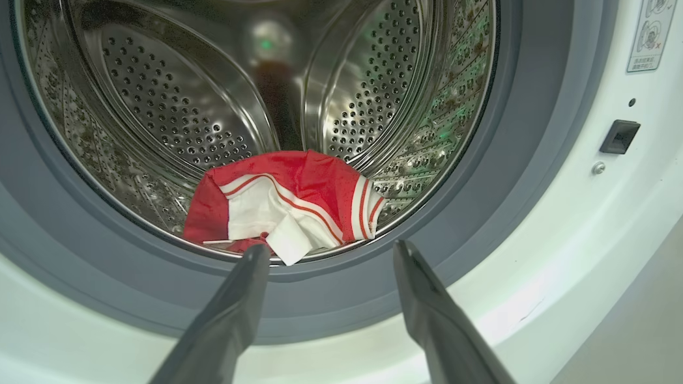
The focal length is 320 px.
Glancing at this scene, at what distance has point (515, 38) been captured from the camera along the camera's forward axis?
0.178m

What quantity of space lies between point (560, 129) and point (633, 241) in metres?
0.126

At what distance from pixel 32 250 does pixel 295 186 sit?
0.590 feet

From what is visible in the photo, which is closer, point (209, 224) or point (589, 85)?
point (589, 85)

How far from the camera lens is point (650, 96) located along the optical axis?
180mm

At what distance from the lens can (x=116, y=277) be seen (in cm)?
16.2

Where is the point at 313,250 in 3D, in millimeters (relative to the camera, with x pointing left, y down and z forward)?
(25, 51, 278)

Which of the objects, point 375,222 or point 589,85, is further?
point 375,222

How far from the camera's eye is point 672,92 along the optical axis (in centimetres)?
17.8

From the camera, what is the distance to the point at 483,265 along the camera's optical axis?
22.4 centimetres

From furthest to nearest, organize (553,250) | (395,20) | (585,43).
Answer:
(395,20) → (553,250) → (585,43)

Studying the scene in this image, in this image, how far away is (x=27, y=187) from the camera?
141mm

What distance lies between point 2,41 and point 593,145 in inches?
12.68

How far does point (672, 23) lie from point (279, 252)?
29.1cm

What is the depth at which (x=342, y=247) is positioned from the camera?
274 millimetres

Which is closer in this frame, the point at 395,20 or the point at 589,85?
the point at 589,85

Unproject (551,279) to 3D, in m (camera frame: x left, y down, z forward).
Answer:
(-0.156, 0.065, 0.234)

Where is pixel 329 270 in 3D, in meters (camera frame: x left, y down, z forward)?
(0.010, 0.061, 0.247)

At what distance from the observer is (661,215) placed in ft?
0.705

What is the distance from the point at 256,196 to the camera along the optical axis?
27.9cm

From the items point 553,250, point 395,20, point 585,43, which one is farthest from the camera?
point 395,20

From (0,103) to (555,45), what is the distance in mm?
269

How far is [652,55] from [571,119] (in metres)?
0.057
